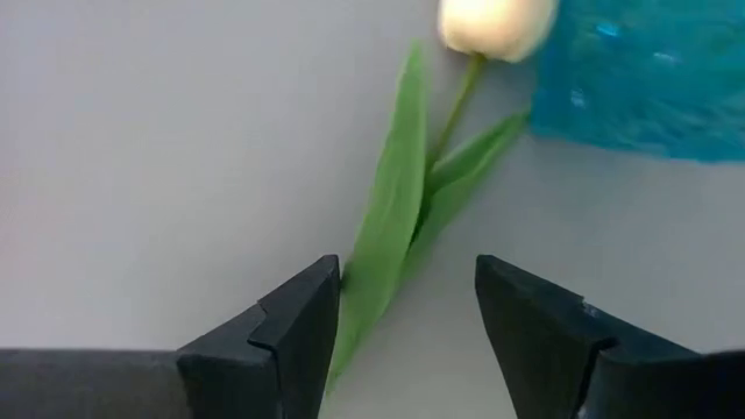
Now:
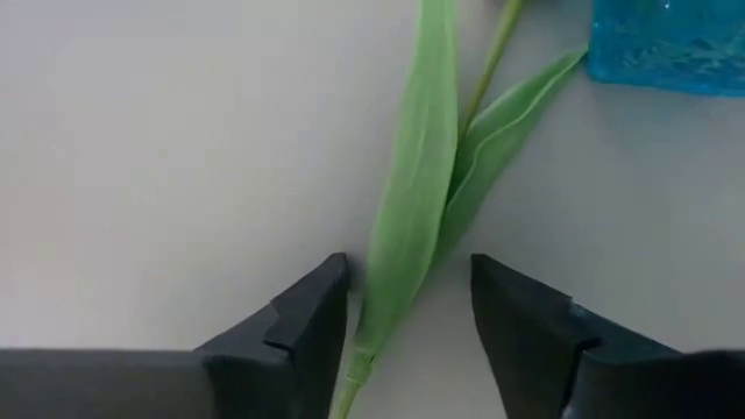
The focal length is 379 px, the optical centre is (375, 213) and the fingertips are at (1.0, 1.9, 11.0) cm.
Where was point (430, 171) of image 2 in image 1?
[402, 206]
